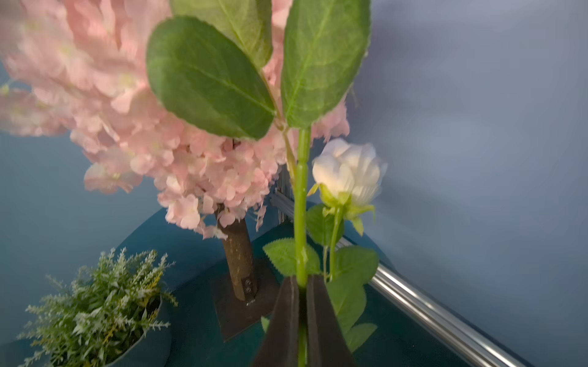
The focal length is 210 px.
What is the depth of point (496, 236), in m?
0.305
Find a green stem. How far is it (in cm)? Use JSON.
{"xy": [337, 209], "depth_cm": 18.1}
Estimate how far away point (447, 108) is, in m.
0.302
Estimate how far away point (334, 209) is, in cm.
18.4
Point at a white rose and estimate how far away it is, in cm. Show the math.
Location: (348, 167)
Endpoints: (331, 194), (371, 144)
Apparent span = √((371 - 331)² + (194 - 144)²) = 64 px
Physical span ≈ 5.4 cm
Distance = focal length · physical span / apparent span = 210 · 5.4 / 64 = 17.7 cm
